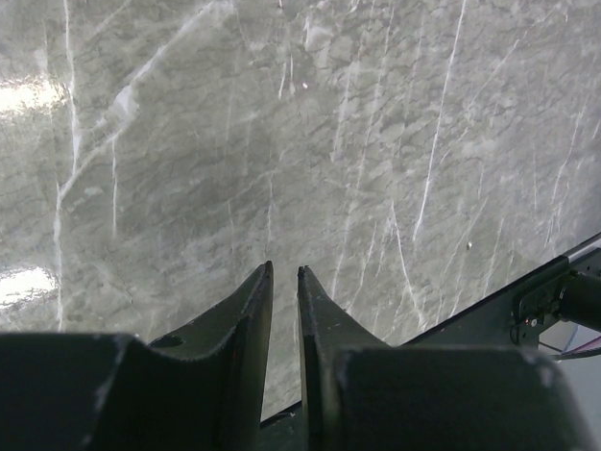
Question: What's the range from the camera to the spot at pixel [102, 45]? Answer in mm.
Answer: 209 mm.

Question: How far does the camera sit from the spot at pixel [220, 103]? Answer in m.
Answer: 0.245 m.

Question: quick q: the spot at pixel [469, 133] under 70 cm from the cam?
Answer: Yep.

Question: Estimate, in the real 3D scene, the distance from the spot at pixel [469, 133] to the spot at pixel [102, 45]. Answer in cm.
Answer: 31.4 cm.

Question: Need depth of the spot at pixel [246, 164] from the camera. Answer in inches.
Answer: 10.3 in.

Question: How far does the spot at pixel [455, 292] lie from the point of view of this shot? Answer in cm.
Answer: 39.9 cm.

